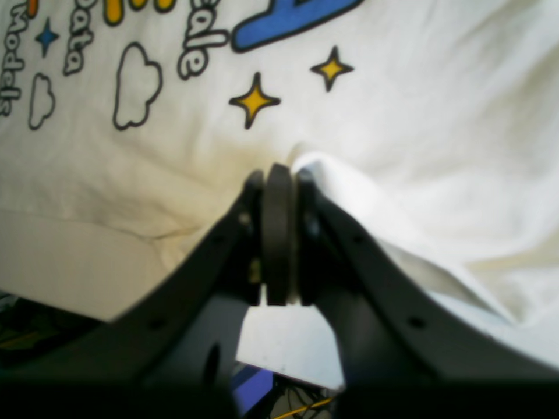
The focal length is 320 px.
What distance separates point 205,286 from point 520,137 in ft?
0.488

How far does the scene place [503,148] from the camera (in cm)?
14.0

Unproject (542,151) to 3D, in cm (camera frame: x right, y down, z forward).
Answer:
(11.4, -2.5, 13.3)

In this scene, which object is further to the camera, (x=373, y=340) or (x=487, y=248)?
(x=487, y=248)

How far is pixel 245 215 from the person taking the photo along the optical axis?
0.094 metres

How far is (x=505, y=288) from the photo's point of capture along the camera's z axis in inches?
5.44

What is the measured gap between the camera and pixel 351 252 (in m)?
0.078

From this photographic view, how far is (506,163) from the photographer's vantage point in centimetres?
13.9

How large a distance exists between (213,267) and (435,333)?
4.7cm

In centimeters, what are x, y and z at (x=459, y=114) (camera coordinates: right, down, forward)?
(8.6, -4.6, 15.0)

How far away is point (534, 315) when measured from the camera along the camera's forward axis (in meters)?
0.134

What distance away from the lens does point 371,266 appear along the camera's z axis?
0.074m

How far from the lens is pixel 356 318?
0.239 ft

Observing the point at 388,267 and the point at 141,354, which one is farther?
the point at 388,267

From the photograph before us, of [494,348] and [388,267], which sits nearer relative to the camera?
[494,348]

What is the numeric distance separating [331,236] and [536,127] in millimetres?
117

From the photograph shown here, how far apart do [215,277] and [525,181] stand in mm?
141

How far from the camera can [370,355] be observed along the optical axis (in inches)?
2.62

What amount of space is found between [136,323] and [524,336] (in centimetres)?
15.8

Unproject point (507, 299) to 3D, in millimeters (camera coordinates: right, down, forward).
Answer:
(101, 40, 138)

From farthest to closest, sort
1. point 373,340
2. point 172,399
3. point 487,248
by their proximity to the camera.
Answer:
1. point 487,248
2. point 373,340
3. point 172,399

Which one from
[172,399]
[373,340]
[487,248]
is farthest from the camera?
[487,248]
